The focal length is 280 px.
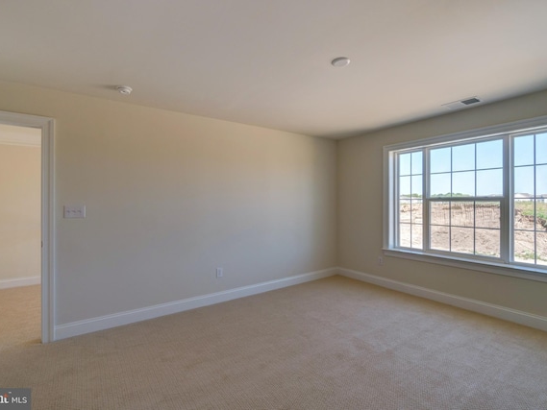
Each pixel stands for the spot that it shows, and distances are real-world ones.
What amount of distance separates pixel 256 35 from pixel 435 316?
11.4ft

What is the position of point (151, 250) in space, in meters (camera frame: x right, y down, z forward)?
(-1.45, 0.54, 3.29)

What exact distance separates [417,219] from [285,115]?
2.48 metres

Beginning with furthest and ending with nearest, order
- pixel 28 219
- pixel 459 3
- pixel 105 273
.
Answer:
1. pixel 28 219
2. pixel 105 273
3. pixel 459 3

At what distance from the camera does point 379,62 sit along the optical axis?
2.27 metres

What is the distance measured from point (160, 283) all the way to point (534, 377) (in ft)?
11.8

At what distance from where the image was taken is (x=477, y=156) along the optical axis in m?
3.49

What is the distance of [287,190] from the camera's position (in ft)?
14.8

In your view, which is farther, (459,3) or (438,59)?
(438,59)

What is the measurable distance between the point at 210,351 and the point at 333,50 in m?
2.74

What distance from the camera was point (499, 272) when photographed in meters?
3.21

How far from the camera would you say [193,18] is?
1722mm

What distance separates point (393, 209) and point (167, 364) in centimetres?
370

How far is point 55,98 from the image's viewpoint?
9.07 ft

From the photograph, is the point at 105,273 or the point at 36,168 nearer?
the point at 105,273

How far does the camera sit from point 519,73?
2.49 meters

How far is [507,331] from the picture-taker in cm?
287

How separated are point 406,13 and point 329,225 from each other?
3758 mm

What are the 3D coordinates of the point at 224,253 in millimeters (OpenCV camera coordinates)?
(-683, 684, 3850)

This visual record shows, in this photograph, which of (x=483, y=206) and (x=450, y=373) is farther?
(x=483, y=206)

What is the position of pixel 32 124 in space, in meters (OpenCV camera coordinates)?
(-2.34, -0.78, 2.67)

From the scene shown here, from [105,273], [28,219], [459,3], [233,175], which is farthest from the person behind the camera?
[28,219]

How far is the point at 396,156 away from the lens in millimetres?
4377
